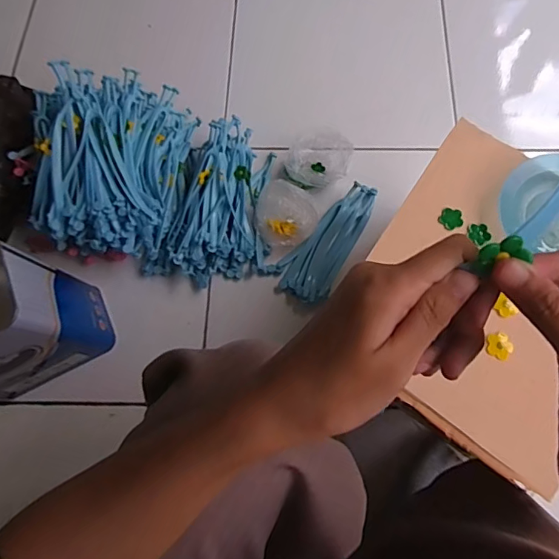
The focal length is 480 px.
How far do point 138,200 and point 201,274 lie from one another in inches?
5.56

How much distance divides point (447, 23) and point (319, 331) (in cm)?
83.2

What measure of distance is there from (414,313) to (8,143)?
0.687 metres

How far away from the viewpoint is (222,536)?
0.991 ft

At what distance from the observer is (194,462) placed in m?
0.244

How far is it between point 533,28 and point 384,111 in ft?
0.964

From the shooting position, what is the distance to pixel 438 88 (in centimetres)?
78.8

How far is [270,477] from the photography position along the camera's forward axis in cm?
29.7

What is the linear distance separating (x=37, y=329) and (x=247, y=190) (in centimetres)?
32.9

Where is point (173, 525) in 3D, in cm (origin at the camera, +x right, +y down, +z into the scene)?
(-5.1, 11.9, 26.9)

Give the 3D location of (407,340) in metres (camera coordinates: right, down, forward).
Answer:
(0.055, 0.023, 0.204)

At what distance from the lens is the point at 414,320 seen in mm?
205

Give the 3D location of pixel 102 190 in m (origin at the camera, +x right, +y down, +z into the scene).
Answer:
(-0.228, -0.124, 0.634)

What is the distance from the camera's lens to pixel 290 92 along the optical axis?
0.828 meters

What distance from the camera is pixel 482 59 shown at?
804 millimetres

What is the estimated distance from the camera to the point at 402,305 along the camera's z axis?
0.205 metres

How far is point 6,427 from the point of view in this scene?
727 mm
